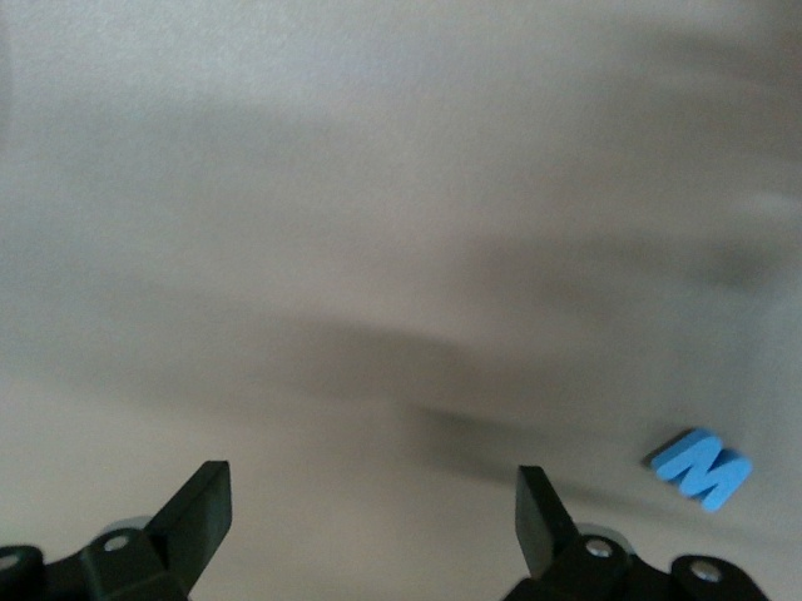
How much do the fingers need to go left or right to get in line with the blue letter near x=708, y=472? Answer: Right by 15.5 centimetres
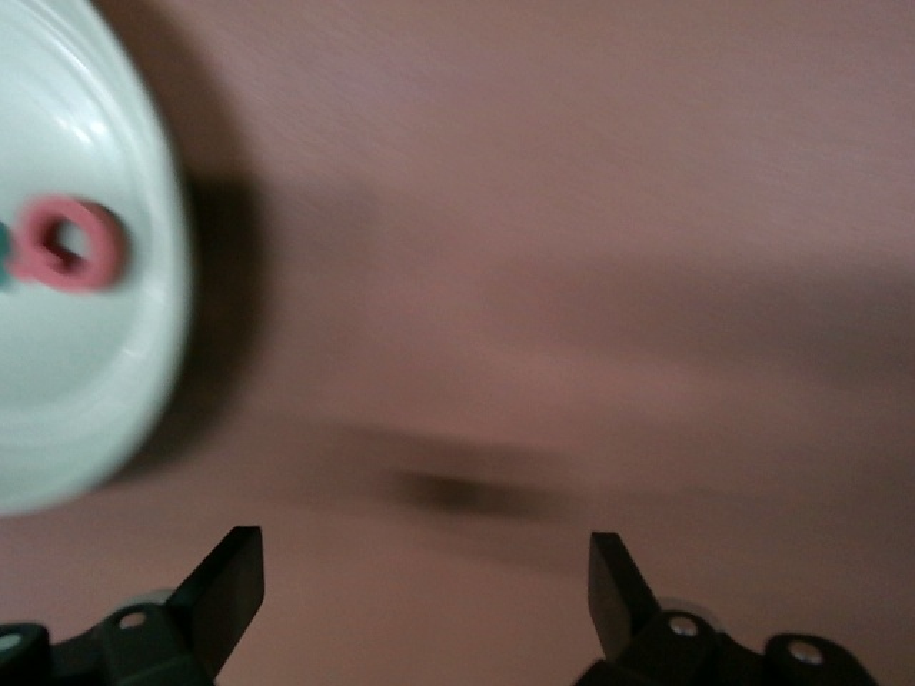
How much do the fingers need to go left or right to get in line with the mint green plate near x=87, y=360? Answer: Left by 12.3 centimetres
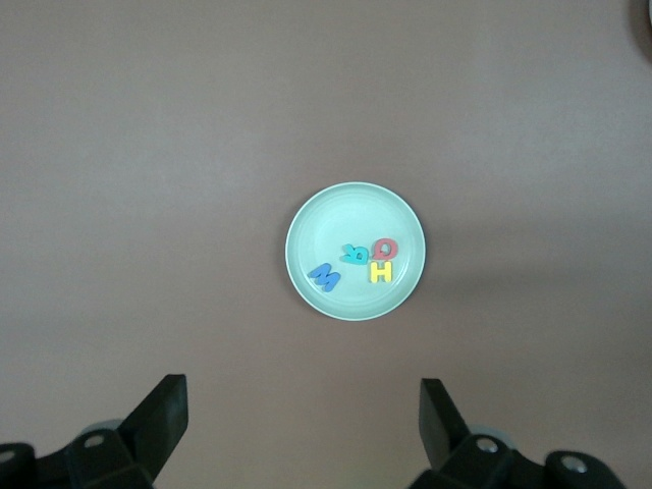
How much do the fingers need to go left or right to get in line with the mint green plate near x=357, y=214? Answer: Right by 5.0 centimetres
